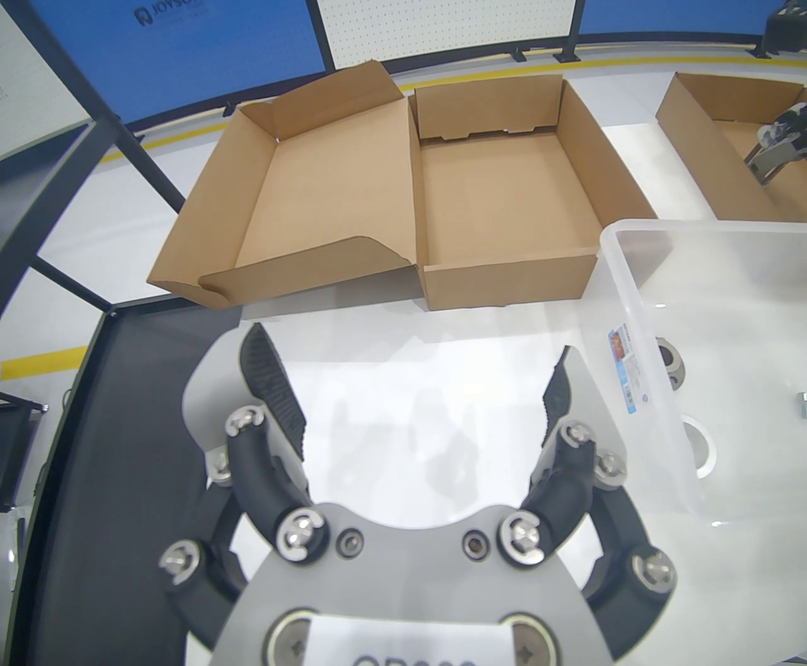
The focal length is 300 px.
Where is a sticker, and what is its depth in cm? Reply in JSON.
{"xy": [628, 371], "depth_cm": 19.1}
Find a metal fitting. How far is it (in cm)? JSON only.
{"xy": [180, 558], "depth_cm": 6.8}
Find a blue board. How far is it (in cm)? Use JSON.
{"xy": [149, 56], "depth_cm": 108.0}
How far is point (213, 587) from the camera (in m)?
0.06
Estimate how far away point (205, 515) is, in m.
0.08
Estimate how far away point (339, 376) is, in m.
0.28
